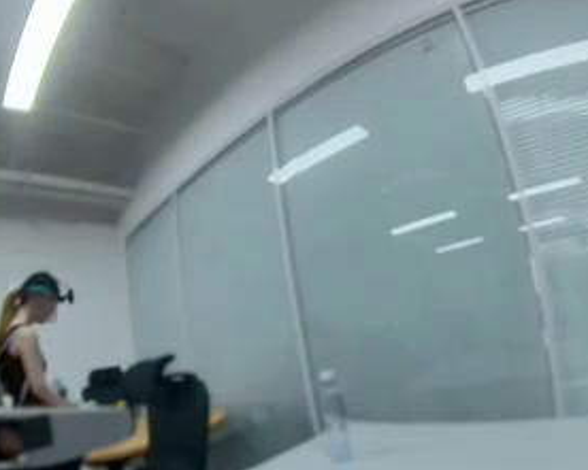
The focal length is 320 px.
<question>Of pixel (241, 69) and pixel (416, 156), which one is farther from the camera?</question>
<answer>pixel (241, 69)</answer>
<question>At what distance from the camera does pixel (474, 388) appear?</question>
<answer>0.91 m from the camera.</answer>
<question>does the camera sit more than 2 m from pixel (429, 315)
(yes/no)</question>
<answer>no</answer>
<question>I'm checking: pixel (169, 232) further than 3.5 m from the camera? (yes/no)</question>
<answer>no</answer>
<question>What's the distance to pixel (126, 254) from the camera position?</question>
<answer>Maybe 3.34 m.</answer>
